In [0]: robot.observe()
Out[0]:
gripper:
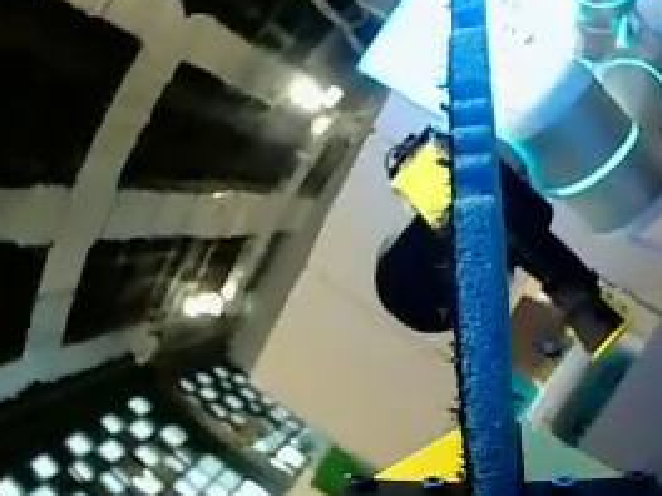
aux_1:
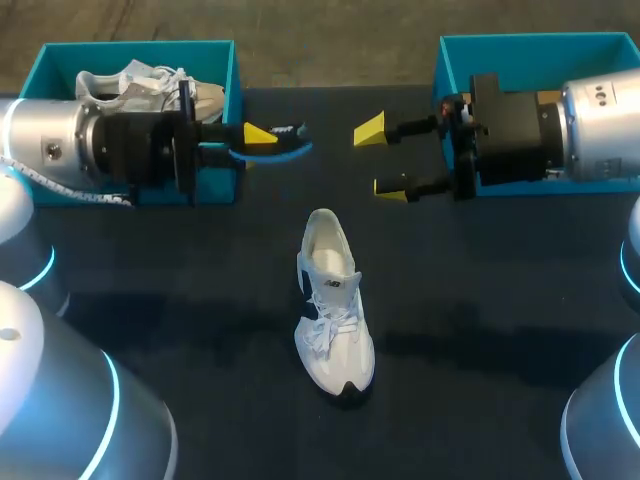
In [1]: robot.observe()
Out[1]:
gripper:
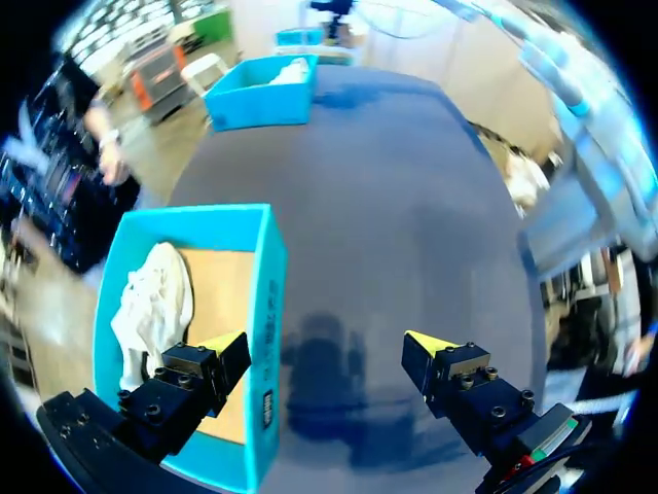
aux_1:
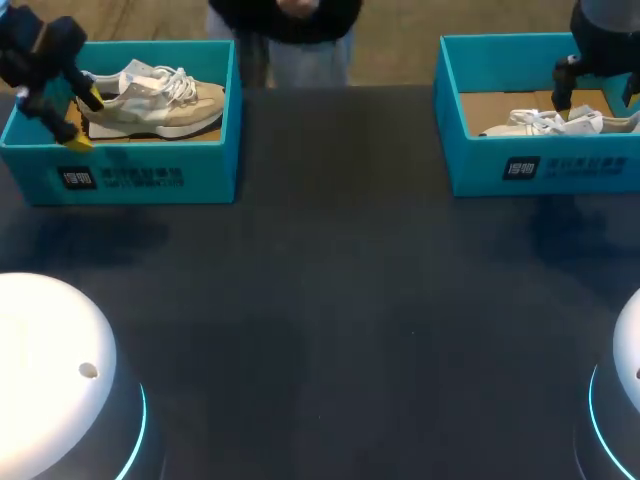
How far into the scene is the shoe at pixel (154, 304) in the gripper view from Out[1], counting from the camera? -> The shoe at pixel (154, 304) in the gripper view from Out[1] sits about 0.25 m away.
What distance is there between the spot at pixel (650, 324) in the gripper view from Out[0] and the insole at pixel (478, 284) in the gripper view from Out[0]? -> 2.43 m
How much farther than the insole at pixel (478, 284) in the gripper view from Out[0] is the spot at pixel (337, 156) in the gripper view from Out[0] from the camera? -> The spot at pixel (337, 156) in the gripper view from Out[0] is 7.21 m farther back.
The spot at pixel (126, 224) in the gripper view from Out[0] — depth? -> Estimated at 5.69 m.
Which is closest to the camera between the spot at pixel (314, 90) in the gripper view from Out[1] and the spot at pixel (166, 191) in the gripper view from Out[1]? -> The spot at pixel (314, 90) in the gripper view from Out[1] sits closer.
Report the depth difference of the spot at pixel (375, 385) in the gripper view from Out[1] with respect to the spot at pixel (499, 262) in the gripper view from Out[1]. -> Looks like -0.09 m.
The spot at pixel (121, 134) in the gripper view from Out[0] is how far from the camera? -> About 4.93 m.
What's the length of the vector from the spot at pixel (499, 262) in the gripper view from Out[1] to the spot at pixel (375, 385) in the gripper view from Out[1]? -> roughly 0.38 m
